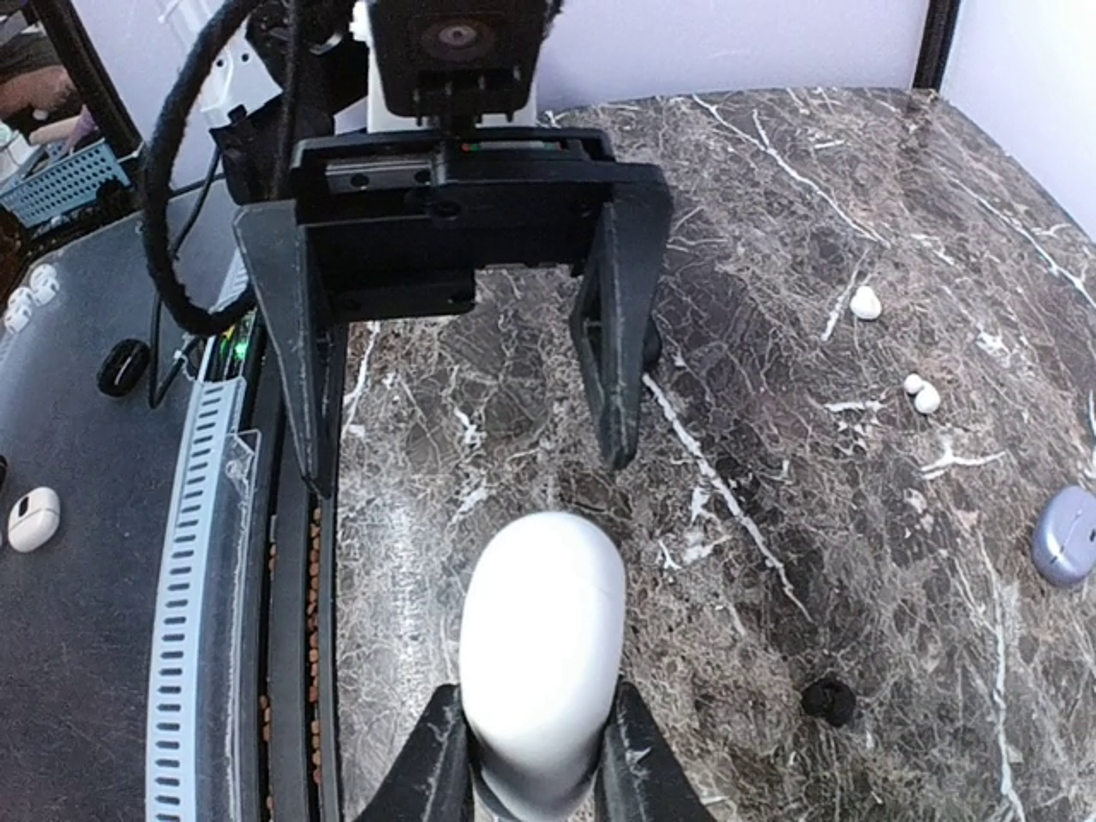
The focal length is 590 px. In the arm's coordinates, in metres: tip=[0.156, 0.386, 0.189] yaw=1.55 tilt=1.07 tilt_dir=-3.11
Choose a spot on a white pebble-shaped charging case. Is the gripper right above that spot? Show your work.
White pebble-shaped charging case: at (540, 644)
Spot straight below the gripper: (533, 710)
Error right in the image ≈ 0.004 m
Error up in the image ≈ 0.007 m
Image right, in the arm's axes = (cos(yaw), sin(yaw)) = (cos(1.55), sin(1.55)) = (0.021, 1.000)
Image up, in the arm's axes = (-sin(yaw), cos(yaw)) = (-1.000, 0.021)
Move = error right × image right + error up × image up = 0.004 × (0.021, 1.000) + 0.007 × (-1.000, 0.021) = (-0.007, 0.004) m
Target = tip + move = (0.156, 0.386) + (-0.007, 0.004) = (0.149, 0.390) m
Distance to move = √((-0.007)² + 0.004²) = 0.008 m
Lined up (within 0.02 m)? 0.008 < 0.02, so yes
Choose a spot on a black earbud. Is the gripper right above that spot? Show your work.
Black earbud: at (831, 699)
Spot straight below the gripper: (533, 710)
Error right in the image ≈ 0.123 m
Error up in the image ≈ 0.012 m
Image right, in the arm's axes = (cos(yaw), sin(yaw)) = (cos(1.55), sin(1.55)) = (0.021, 1.000)
Image up, in the arm's axes = (-sin(yaw), cos(yaw)) = (-1.000, 0.021)
Move = error right × image right + error up × image up = 0.123 × (0.021, 1.000) + 0.012 × (-1.000, 0.021) = (-0.009, 0.123) m
Target = tip + move = (0.156, 0.386) + (-0.009, 0.123) = (0.147, 0.509) m
Distance to move = √((-0.009)² + 0.123²) = 0.123 m
Lined up (within 0.02 m)? 0.123 ≥ 0.02, so no
